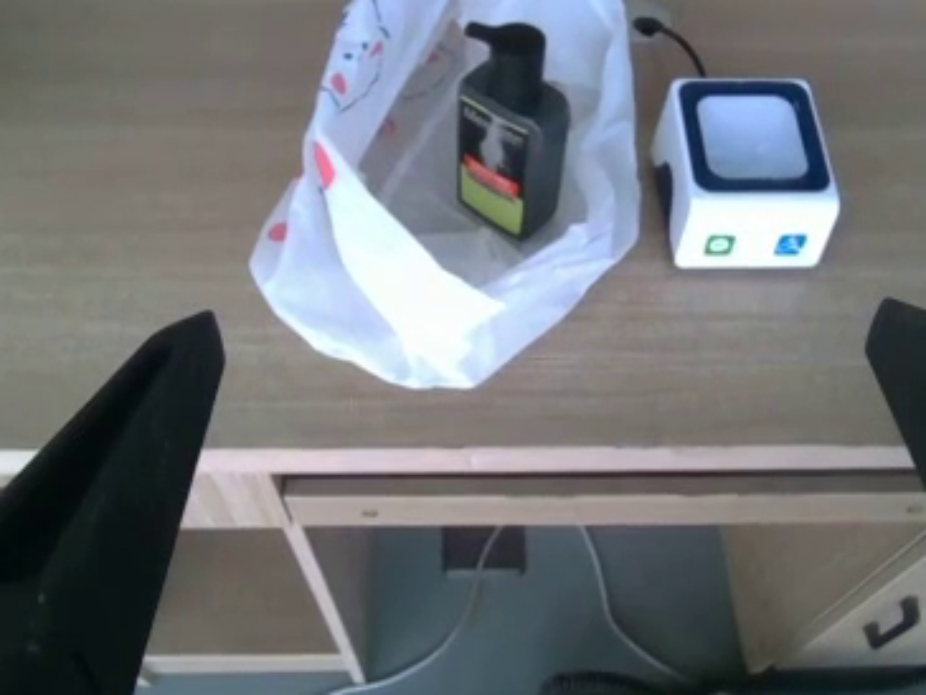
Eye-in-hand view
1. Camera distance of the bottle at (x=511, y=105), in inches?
~17.5 in
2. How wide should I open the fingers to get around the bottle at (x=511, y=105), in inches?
~2.4 in
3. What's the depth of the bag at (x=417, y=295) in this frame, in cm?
~40.4 cm
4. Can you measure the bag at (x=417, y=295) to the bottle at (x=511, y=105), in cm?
~12.2 cm
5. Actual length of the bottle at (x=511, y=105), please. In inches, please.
~4.9 in
